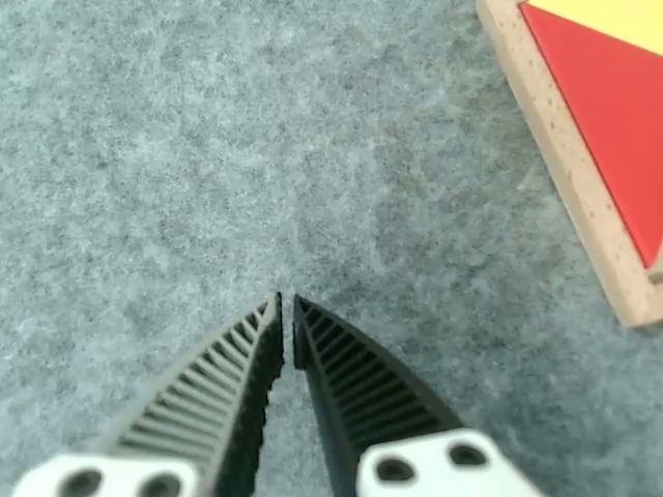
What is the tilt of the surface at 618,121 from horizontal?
1°
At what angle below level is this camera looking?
82°
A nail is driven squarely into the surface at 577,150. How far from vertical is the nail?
1°
